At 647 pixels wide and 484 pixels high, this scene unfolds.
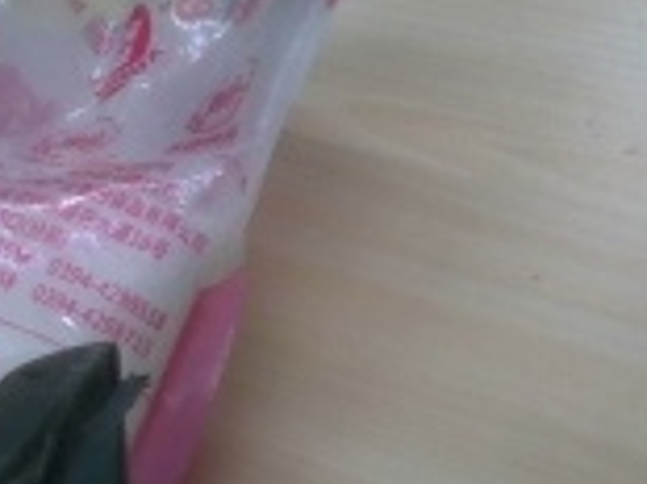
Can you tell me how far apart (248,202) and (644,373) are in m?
0.093

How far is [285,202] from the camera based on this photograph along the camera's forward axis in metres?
0.241

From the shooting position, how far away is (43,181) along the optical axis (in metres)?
0.165

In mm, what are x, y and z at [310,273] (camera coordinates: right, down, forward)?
(-3, 8, 221)

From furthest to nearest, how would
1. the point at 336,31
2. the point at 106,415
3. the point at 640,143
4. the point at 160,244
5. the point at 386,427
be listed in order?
the point at 336,31 > the point at 640,143 > the point at 386,427 > the point at 160,244 > the point at 106,415

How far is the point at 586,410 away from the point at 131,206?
10.0 cm

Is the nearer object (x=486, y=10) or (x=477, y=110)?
(x=477, y=110)

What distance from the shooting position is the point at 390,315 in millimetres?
209

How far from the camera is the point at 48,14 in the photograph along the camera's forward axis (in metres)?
0.225

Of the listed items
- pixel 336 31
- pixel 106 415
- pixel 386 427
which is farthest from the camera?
pixel 336 31

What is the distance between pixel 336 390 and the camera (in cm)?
19.3

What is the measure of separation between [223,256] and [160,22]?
91mm

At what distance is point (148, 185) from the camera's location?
0.529 ft

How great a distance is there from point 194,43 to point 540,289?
10.1cm

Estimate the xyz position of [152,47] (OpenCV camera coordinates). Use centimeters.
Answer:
(-4.1, -4.6, 22.6)

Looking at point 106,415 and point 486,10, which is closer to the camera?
point 106,415

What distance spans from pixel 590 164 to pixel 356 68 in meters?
0.081

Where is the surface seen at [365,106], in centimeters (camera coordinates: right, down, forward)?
(1.2, -3.9, 27.1)

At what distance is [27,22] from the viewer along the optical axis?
0.217 metres

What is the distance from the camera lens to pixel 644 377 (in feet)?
0.622

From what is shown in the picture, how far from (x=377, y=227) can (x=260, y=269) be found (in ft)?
0.104

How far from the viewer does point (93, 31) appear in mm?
241
